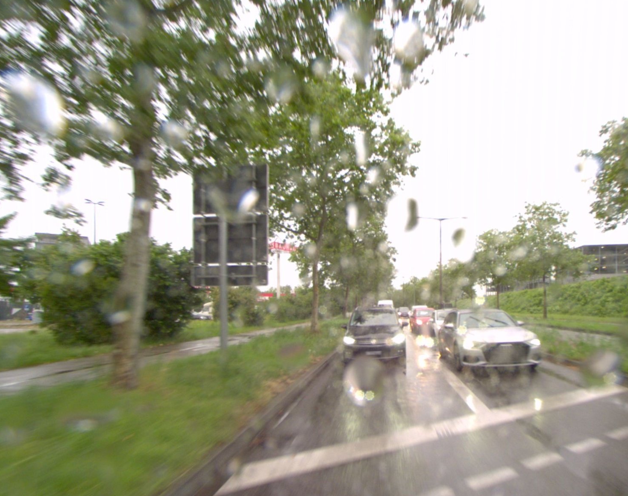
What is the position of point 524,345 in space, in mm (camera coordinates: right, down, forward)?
(4580, 2053, 7576)

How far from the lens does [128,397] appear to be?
568cm

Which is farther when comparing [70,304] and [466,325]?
[70,304]

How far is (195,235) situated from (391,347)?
18.5ft

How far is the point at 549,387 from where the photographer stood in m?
6.71

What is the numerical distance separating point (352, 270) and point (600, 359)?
23.9 metres

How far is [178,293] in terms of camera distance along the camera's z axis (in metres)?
18.7

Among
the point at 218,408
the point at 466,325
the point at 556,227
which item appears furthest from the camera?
the point at 556,227

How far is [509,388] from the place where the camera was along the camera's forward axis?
7038 millimetres

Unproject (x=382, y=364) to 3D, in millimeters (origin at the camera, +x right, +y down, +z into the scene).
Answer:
(2066, 3377, 10809)

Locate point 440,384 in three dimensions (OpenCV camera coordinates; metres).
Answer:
(2.73, 2.88, 7.65)

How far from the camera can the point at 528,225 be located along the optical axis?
34.2 metres

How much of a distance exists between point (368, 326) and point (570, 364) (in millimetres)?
6105

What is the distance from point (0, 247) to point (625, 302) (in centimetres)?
5065

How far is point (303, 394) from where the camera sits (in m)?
7.54

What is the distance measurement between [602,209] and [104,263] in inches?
947

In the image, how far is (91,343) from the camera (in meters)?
15.9

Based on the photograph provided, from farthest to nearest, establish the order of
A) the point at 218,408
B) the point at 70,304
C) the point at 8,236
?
the point at 70,304
the point at 8,236
the point at 218,408

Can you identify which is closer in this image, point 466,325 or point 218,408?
point 218,408

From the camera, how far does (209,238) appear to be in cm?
1012

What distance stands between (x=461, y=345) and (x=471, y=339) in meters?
0.37

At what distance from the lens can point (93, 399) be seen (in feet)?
18.8

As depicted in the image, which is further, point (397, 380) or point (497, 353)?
point (397, 380)
